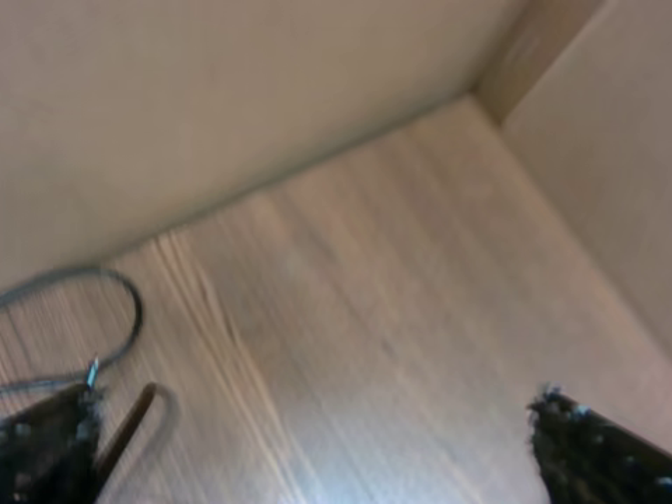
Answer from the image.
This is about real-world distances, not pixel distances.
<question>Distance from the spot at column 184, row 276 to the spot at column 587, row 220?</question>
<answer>About 42.8cm.</answer>
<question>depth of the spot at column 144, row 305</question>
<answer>It's 42.5cm away.</answer>
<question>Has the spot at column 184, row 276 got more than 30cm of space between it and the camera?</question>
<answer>yep</answer>
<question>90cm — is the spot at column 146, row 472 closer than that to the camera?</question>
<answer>yep</answer>
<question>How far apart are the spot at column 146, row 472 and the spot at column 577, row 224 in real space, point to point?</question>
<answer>About 49.9cm, straight-line.</answer>
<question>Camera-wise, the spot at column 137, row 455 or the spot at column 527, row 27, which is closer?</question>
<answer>The spot at column 137, row 455 is closer.</answer>
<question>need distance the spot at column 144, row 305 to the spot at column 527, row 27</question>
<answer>Just about 46.8cm.</answer>
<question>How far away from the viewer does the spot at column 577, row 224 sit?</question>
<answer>The camera is 51.1cm from the spot at column 577, row 224.</answer>
